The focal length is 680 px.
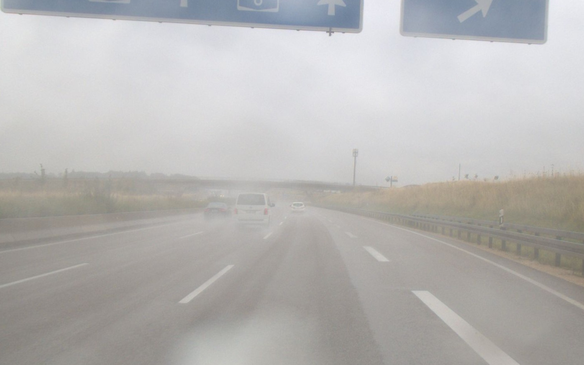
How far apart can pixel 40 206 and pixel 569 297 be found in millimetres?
22581

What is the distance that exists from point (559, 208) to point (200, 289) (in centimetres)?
2413

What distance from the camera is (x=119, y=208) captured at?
122 ft

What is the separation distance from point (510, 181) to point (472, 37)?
3.73 metres

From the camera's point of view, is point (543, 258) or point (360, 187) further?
point (543, 258)

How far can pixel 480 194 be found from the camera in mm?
17534

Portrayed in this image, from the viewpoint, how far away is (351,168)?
17.9m

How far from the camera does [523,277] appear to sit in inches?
534

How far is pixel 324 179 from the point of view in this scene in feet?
58.8

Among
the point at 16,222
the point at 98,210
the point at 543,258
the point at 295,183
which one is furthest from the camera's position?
the point at 98,210

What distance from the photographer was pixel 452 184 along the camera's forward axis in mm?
17803

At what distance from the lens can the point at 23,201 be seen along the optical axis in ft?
88.0

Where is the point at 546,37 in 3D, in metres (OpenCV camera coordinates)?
(6.59, -3.58, 17.19)

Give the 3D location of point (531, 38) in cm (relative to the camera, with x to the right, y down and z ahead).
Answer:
(620, -357, 1721)

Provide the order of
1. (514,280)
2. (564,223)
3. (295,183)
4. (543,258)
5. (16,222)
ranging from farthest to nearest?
(564,223) → (16,222) → (543,258) → (295,183) → (514,280)

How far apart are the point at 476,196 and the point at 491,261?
1702 mm

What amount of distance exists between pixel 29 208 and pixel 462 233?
19.8 metres

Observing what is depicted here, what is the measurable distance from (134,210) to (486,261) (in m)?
27.9

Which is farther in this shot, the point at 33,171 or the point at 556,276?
the point at 33,171

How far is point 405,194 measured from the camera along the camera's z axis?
17.7m

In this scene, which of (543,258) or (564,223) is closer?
(543,258)

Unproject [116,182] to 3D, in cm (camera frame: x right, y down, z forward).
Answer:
(-461, 2, 1811)

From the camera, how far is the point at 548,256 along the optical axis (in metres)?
19.1
